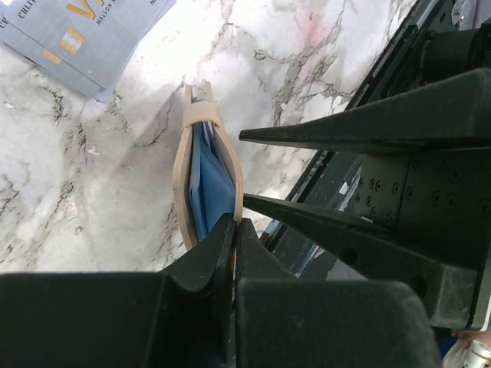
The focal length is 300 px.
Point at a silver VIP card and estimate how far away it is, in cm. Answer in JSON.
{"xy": [94, 34], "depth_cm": 16.3}
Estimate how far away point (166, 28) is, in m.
0.19
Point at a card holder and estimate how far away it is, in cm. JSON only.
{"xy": [207, 175], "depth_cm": 14.8}
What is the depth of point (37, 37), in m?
0.15
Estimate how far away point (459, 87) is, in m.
0.10
